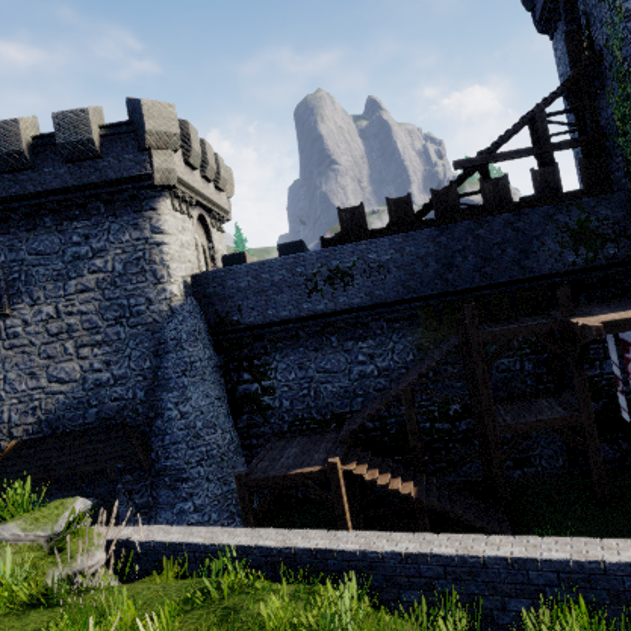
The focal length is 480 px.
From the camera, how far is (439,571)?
23.2 feet

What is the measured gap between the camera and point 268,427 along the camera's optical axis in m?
21.3

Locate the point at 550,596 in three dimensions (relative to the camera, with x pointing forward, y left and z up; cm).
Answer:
(603, -290, -343)

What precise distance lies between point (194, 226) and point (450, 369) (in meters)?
13.0

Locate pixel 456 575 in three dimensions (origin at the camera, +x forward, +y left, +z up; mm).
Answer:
(6966, -1996, -3599)

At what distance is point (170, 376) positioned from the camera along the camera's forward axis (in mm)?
19267

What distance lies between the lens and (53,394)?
19863 millimetres

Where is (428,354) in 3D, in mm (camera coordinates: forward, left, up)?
(19489, -4654, -1533)

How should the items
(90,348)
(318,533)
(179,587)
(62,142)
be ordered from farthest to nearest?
(90,348)
(62,142)
(318,533)
(179,587)

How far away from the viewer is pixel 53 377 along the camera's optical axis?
65.0 feet

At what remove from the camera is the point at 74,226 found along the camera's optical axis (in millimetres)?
19434

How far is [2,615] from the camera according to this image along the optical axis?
26.6 feet

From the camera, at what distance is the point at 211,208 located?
2486 cm

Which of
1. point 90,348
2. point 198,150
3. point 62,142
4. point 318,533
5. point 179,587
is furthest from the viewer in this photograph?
point 198,150

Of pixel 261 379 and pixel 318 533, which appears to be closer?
pixel 318 533

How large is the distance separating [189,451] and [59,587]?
32.9ft

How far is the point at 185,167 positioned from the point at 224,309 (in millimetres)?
6399

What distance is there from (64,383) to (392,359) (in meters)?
12.7

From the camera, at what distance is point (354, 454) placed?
1647cm

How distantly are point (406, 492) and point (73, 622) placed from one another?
9.73 m

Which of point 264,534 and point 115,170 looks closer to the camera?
point 264,534

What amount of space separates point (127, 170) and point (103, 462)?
10.8 m

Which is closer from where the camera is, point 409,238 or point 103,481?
point 409,238
